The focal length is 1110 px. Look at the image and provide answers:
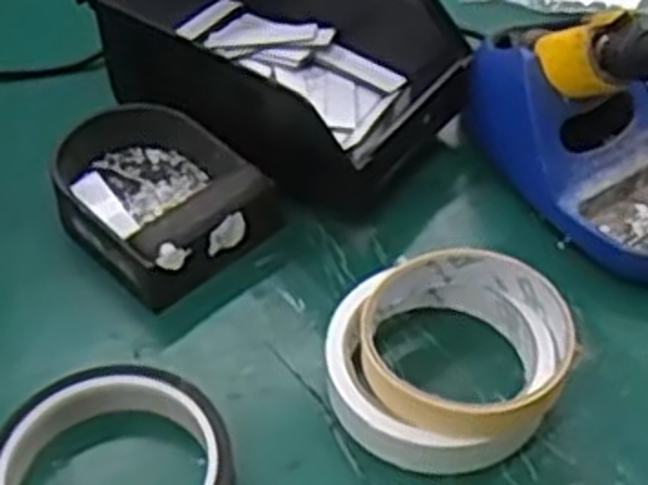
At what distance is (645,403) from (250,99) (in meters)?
0.216

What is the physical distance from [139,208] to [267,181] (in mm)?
66

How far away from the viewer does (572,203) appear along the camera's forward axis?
1.658 ft

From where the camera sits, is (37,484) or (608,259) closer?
(37,484)

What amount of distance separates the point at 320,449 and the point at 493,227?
146 millimetres

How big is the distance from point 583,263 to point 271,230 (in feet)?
0.478

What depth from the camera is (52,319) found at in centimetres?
49.4

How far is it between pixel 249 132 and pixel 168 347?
0.342 feet

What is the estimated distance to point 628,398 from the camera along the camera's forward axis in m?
0.457

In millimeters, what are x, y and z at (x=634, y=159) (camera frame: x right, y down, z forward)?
(148, -40, 522)

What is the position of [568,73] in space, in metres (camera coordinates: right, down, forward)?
(0.109, -0.075, 0.488)

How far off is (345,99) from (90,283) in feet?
0.515

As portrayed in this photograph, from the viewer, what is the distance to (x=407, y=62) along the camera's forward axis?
22.38 inches

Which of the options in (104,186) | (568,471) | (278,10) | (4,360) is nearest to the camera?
(568,471)

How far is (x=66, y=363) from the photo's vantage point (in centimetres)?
48.0

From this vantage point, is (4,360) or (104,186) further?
(104,186)

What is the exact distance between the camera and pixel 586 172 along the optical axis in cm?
51.1

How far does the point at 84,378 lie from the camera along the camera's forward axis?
0.451 meters

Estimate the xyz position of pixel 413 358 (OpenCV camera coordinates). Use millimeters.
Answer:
(38, 49, 472)

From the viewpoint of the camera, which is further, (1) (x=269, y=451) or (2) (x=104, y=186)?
(2) (x=104, y=186)

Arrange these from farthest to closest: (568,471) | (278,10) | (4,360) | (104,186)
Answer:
(278,10)
(104,186)
(4,360)
(568,471)

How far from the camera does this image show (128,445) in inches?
18.15

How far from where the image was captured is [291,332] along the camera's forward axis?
0.485 meters
